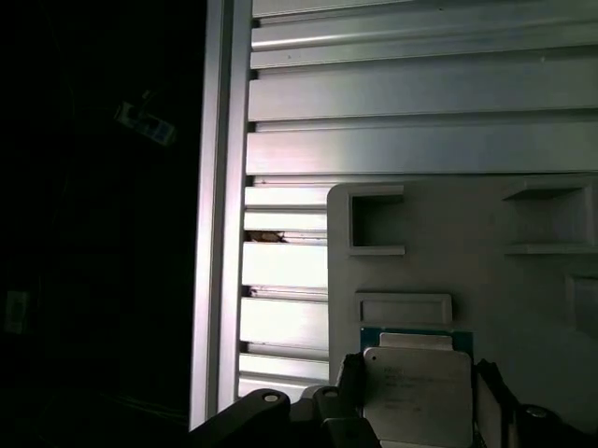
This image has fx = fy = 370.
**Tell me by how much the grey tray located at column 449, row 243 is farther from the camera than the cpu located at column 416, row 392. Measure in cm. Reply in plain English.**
9.1 cm behind.

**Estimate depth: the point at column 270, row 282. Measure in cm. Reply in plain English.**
Approximately 25.8 cm.

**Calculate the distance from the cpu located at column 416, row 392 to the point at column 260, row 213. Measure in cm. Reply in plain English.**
Estimated: 16.5 cm.

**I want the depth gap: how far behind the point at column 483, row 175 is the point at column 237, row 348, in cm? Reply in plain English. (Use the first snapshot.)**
By about 3.5 cm.

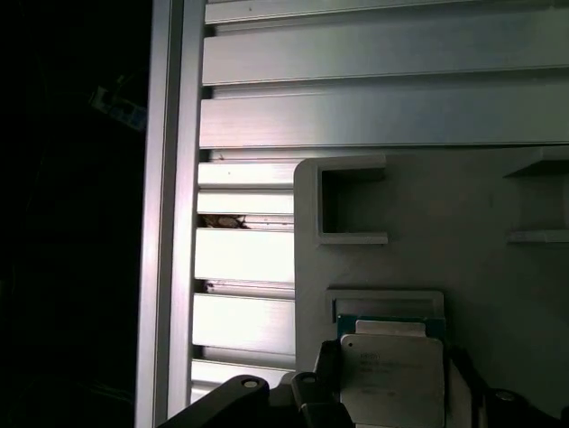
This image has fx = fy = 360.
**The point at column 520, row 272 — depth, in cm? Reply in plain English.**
Maybe 16.4 cm.

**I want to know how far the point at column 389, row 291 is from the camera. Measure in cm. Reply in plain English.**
The depth is 17.1 cm.

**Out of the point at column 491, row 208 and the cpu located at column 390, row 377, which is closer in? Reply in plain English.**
The closer one is the cpu located at column 390, row 377.

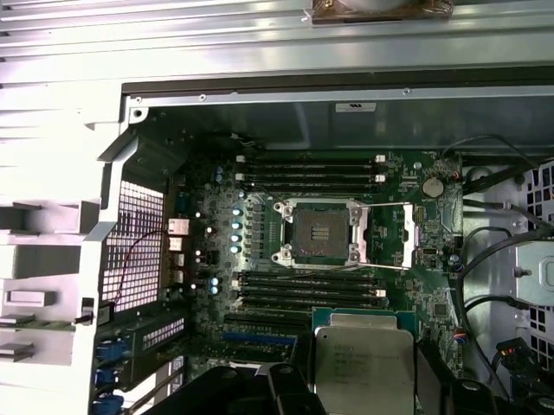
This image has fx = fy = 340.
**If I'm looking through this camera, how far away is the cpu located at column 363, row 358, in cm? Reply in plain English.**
I'd estimate 13.9 cm.

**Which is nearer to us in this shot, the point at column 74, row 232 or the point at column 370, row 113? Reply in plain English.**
The point at column 370, row 113.

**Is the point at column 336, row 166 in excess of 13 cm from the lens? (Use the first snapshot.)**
Yes.

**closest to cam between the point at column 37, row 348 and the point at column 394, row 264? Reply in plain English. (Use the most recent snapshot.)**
Should be the point at column 394, row 264.

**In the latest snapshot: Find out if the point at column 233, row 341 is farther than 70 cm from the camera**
No.

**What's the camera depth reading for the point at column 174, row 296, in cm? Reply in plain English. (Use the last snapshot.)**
Roughly 35.7 cm.

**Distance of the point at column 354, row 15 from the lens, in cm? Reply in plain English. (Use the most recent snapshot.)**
I'd estimate 38.0 cm.

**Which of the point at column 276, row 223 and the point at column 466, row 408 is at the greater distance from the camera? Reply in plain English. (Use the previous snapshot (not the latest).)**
The point at column 276, row 223, I'd say.

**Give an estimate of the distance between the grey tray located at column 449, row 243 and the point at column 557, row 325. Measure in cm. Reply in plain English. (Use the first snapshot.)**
About 7.2 cm apart.

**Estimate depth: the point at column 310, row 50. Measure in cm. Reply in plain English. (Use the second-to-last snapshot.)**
It's 20.9 cm away.

